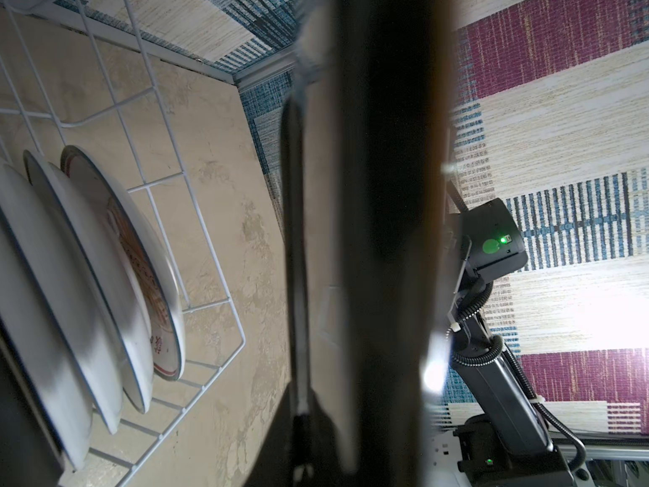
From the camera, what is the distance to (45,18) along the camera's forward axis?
1.025 ft

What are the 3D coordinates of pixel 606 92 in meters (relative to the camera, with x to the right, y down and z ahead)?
(0.519, -0.259, 0.506)

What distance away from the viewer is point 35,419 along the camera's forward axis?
0.11m

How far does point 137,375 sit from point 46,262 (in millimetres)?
78

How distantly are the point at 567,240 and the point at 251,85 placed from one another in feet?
2.58

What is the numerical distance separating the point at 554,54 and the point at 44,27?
77.8 cm

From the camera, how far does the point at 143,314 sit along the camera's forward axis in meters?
0.17

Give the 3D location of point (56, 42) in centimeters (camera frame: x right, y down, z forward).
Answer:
(-30.6, -21.6, 31.8)

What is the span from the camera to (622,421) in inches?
26.21

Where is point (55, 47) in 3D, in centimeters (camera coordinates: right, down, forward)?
(-30.6, -20.9, 31.6)

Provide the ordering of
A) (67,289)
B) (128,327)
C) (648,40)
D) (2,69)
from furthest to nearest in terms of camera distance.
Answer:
(648,40)
(2,69)
(128,327)
(67,289)

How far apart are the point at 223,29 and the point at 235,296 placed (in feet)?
1.49

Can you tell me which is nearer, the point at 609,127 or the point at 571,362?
the point at 609,127

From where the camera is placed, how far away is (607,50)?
491mm

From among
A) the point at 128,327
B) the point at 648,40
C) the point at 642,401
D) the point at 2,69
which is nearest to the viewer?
the point at 128,327

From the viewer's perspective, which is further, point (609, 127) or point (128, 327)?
point (609, 127)

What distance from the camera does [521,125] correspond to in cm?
55.8

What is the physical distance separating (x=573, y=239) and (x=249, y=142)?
0.73 m

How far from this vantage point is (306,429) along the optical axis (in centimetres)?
7.3

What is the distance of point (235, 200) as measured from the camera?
57.3 centimetres

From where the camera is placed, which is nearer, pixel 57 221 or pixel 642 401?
pixel 57 221

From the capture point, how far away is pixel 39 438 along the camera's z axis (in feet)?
0.37

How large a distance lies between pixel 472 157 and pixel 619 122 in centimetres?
24.8
